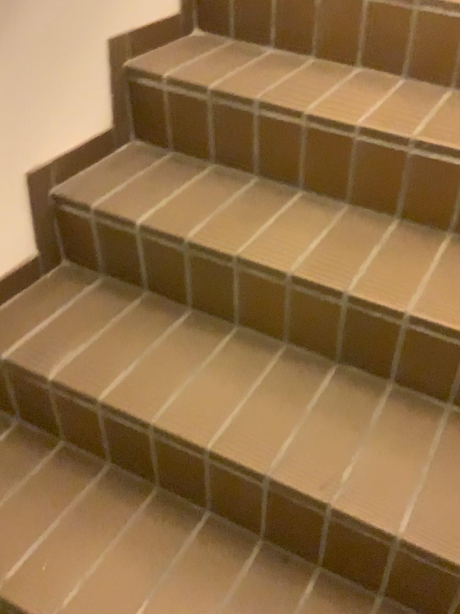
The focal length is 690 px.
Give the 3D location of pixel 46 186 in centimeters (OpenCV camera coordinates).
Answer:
(-36, -24, 138)

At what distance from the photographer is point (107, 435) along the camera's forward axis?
125cm

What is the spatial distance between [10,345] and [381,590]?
776mm

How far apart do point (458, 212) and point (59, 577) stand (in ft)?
3.09

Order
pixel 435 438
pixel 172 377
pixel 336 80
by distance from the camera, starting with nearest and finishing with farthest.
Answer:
pixel 435 438
pixel 172 377
pixel 336 80

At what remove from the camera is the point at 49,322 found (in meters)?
1.35

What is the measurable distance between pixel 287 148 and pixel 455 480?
0.71 m

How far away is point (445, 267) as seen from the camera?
125 centimetres

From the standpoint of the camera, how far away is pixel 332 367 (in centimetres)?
128

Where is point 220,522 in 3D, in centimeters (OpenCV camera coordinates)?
(-2, 37, 122)

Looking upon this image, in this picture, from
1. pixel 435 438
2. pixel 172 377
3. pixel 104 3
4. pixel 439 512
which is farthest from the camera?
pixel 104 3

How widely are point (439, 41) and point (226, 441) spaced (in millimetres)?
924

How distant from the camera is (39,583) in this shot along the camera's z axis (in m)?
1.10

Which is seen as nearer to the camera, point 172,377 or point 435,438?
point 435,438

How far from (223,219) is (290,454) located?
0.48 meters

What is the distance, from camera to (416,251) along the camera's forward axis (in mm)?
1276

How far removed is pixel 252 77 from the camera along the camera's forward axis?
1443 millimetres

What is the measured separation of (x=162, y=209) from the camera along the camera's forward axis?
135 centimetres

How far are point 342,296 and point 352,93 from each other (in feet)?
1.65

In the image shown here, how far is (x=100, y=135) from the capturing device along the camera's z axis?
1.50 metres

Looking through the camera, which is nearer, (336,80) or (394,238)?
(394,238)

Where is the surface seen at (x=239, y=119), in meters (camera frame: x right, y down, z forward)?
(0.02, -0.39, 1.42)

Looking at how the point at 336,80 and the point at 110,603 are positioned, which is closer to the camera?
the point at 110,603
